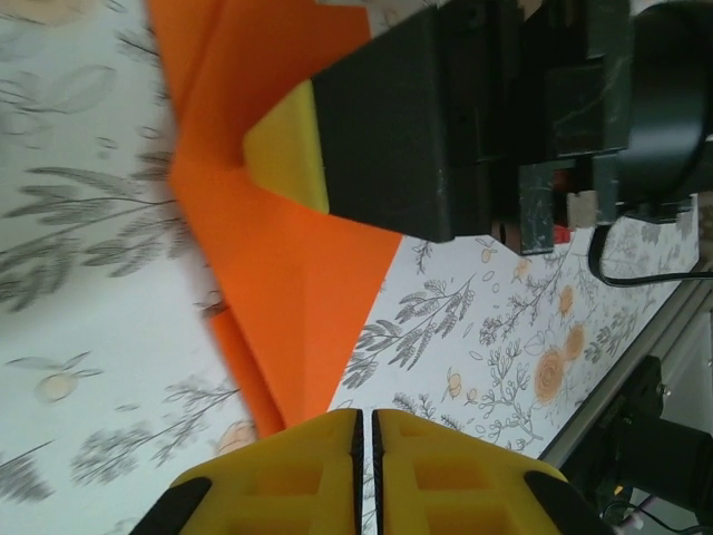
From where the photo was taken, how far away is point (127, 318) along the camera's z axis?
13.7cm

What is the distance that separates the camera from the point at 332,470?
0.219ft

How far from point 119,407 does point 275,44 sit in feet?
0.445

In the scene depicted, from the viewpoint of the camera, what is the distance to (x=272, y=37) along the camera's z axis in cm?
15.6

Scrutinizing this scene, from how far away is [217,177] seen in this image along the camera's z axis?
0.480 ft

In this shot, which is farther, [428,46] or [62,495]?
[62,495]

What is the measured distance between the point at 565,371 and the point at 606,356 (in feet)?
0.239

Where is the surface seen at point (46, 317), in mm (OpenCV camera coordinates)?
(-91, 14, 124)

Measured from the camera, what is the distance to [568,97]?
94 mm

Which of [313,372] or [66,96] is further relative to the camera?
[313,372]

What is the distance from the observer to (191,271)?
0.148 m

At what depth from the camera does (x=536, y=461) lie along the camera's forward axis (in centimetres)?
6.8

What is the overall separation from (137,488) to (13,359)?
0.058m

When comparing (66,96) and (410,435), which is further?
(66,96)

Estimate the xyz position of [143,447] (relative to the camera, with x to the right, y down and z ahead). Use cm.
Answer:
(-7.2, 6.0, 14.3)

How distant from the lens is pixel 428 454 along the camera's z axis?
71 mm

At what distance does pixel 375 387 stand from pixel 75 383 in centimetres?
12.3

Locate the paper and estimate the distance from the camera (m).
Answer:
(290,279), 0.170 m
